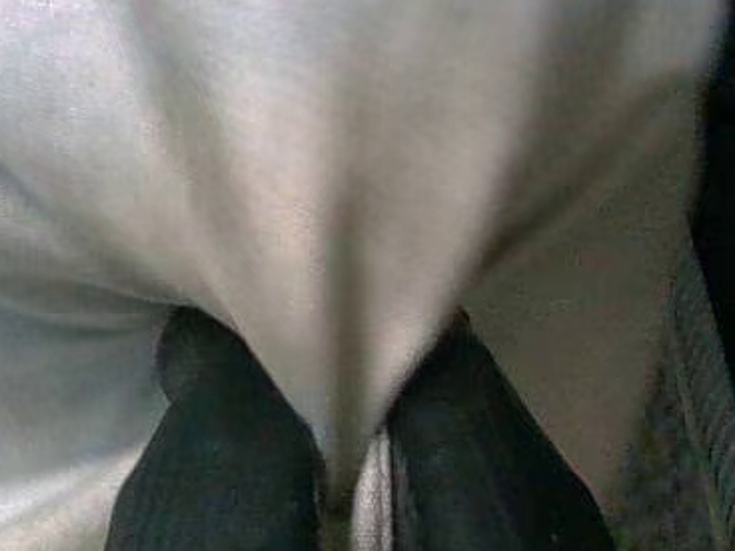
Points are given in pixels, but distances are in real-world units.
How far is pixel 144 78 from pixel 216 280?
1.9 centimetres

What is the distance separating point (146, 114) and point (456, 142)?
0.03 m

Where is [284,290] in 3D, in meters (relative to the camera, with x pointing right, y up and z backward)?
(-0.007, -0.001, -0.064)

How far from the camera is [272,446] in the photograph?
62 millimetres

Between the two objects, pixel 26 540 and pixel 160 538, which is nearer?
pixel 160 538

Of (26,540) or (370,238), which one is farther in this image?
(26,540)

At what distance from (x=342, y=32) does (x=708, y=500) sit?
19.9cm

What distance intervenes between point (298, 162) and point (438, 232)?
1.3cm

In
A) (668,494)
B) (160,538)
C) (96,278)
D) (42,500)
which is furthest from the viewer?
(668,494)

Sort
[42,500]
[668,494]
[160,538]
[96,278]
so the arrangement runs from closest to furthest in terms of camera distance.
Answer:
[160,538] → [96,278] → [42,500] → [668,494]

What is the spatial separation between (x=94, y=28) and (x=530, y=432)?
5.0 centimetres

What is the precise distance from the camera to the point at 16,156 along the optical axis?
0.232ft

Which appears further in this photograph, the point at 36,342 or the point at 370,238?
the point at 36,342

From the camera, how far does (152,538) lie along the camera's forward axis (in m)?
0.06

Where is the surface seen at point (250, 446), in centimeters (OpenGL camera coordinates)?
(-0.9, -1.3, -6.1)

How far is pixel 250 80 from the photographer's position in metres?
0.07

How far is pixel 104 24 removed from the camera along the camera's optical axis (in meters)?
0.07

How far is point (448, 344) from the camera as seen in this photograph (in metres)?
0.07

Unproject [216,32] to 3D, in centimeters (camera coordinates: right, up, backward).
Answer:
(-1.3, 2.1, -7.0)

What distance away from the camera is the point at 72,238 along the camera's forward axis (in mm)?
74

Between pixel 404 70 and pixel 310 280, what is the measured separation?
0.02 metres

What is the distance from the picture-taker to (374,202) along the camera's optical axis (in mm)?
67

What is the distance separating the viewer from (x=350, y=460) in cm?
6.6
